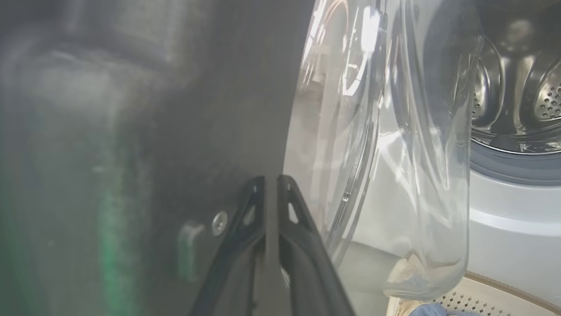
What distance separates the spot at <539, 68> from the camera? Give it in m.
~0.624 meters
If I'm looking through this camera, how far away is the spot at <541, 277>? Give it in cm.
~47.5 centimeters
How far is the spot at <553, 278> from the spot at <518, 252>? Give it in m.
~0.069 meters
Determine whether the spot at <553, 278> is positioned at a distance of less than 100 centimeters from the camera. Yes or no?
yes
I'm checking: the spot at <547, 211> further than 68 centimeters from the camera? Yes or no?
no
